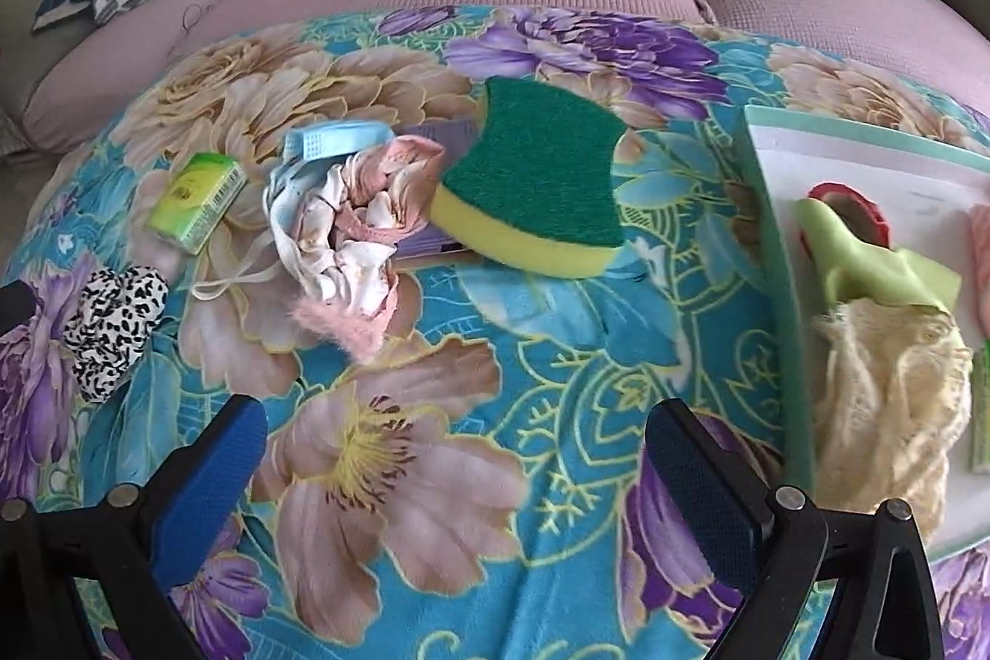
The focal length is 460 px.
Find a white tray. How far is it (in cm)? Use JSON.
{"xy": [785, 142], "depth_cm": 20.5}
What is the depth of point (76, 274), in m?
0.264
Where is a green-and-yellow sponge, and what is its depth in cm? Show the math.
Position in the image: (536, 186)
Endpoints: (468, 150), (618, 210)
Apparent span = √((618 − 468)² + (210 − 150)²) = 162 px
Physical span ≈ 6.6 cm
Distance from the camera = focal length × physical span / apparent span = 460 × 6.6 / 162 = 18.7 cm
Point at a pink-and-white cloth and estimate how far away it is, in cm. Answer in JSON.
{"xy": [355, 225], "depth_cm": 19.1}
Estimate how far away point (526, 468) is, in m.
0.155
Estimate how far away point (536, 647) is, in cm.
11.5
